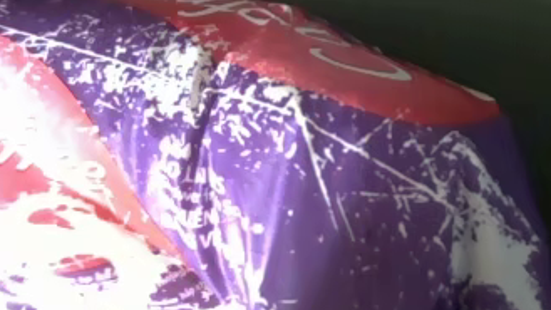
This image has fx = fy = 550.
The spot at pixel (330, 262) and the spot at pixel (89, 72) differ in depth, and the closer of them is the spot at pixel (330, 262).
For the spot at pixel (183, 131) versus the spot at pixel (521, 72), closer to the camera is the spot at pixel (183, 131).
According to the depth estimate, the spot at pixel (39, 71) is 99 mm from the camera.
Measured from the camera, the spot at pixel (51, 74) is 98 mm away.
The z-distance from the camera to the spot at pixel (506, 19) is 114 mm.
